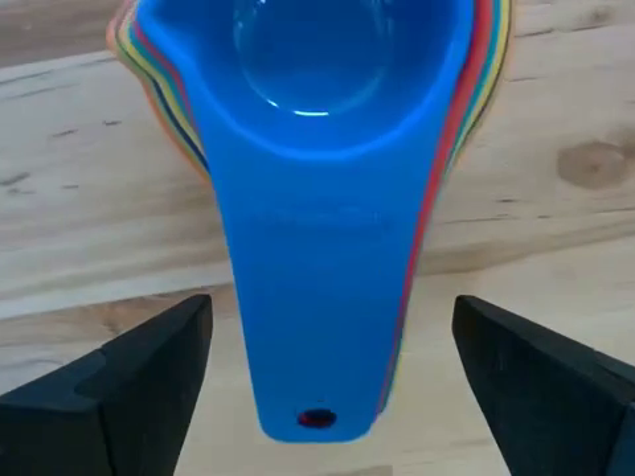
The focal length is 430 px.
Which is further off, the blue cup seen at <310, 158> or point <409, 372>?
Looks like point <409, 372>.
